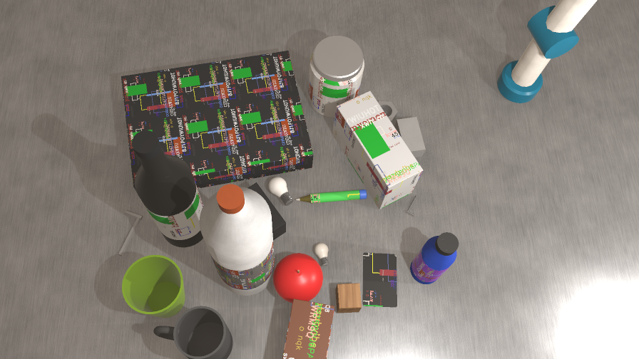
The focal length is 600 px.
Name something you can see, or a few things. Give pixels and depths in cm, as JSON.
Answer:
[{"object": "bottle", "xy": [167, 191], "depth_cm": 76.9}, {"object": "box", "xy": [375, 149], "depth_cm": 93.2}]

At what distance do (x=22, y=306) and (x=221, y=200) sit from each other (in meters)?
0.454

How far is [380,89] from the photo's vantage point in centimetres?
108.9

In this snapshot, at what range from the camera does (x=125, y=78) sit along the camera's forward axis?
39.67 inches

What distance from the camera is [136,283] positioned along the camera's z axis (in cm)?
86.8

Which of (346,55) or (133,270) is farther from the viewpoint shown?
(346,55)

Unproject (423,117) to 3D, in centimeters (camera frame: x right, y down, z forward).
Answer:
(18.7, -11.0, 107.1)

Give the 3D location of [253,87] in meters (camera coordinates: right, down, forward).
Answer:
(-0.112, -0.156, 1.014)

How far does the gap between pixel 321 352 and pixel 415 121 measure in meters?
0.428

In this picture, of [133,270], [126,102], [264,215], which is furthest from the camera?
[126,102]

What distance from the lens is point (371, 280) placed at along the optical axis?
0.949 metres

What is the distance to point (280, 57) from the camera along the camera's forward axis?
3.413ft

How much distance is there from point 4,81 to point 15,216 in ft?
0.853

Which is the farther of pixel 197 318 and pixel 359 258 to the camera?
pixel 359 258

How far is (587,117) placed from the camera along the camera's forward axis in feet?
3.571

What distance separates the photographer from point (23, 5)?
3.673 ft

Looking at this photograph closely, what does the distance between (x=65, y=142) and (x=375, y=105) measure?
0.525m

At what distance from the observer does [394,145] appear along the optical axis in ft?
3.073
